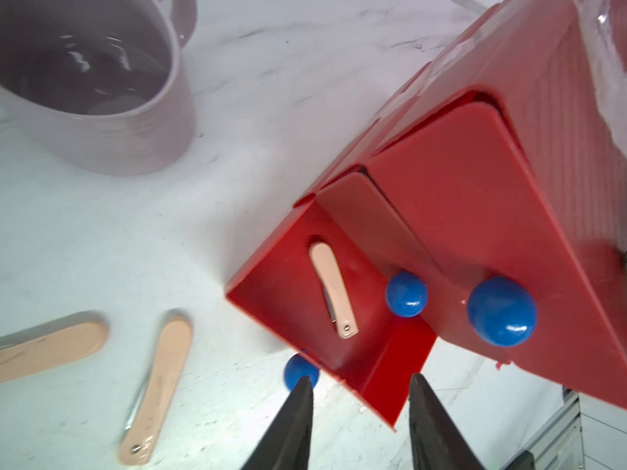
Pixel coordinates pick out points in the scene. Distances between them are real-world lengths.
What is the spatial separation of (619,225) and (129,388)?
1.074 ft

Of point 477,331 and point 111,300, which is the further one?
point 111,300

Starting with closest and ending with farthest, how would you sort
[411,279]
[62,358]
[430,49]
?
[411,279] → [62,358] → [430,49]

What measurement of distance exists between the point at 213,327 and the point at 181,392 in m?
0.051

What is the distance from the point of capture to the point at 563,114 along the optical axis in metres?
0.090

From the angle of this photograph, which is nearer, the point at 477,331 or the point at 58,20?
the point at 477,331

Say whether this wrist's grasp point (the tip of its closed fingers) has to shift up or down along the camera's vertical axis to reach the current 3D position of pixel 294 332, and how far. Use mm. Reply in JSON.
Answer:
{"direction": "down", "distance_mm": 40}

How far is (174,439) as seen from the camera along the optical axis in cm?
22.8

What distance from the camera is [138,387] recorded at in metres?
0.222

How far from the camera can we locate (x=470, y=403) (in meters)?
0.362

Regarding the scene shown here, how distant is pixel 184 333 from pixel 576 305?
0.838 feet

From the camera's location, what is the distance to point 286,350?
265 mm

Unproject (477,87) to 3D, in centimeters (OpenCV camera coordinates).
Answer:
(5.4, -4.5, 8.0)

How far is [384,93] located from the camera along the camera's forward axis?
327 mm

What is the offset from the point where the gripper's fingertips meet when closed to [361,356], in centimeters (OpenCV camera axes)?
(4.2, 7.8, 19.9)

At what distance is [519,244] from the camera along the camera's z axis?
102mm

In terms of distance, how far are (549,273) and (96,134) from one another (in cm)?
23.7

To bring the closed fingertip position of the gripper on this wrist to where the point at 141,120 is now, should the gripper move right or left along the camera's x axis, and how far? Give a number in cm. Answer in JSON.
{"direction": "left", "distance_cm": 10.6}

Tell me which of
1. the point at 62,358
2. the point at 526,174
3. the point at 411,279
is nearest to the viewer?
the point at 526,174

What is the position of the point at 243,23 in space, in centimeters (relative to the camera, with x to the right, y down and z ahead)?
(-6.5, -19.0, 26.5)

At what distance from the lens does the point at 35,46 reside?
0.198 m

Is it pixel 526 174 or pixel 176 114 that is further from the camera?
pixel 176 114

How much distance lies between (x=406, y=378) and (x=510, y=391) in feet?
0.992

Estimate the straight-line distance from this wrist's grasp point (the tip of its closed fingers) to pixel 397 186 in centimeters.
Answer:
8.6

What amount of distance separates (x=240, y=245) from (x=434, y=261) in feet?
0.565

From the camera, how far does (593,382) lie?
129 millimetres

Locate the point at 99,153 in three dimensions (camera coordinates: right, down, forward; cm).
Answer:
(-13.3, -4.8, 18.8)
